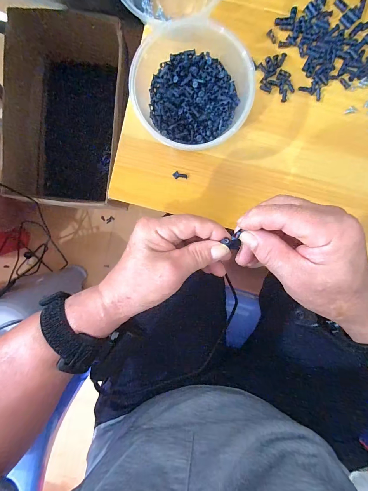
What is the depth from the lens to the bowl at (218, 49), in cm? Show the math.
Edges: (191, 18), (191, 151)
Physical size parallel to the image plane ~ 16.6 cm
Size in pixels = 151 - 18 = 133 px
Focal length ~ 240 px
Distance = focal length * physical size / size in pixels = 240 * 16.6 / 133 = 30.0 cm
